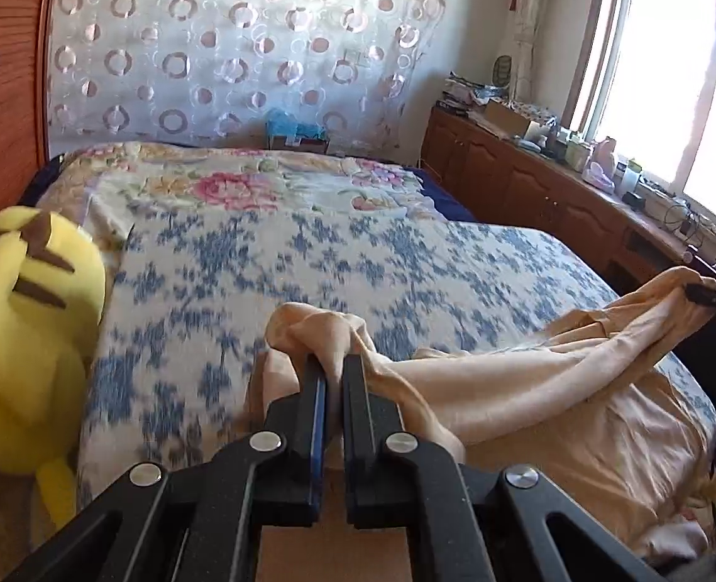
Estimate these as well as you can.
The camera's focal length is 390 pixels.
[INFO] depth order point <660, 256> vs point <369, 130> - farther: point <369, 130>
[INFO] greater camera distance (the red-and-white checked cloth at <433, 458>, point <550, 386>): no red-and-white checked cloth in this image
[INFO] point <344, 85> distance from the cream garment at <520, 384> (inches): 85.5
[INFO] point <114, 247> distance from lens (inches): 27.3
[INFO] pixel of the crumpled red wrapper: not in view
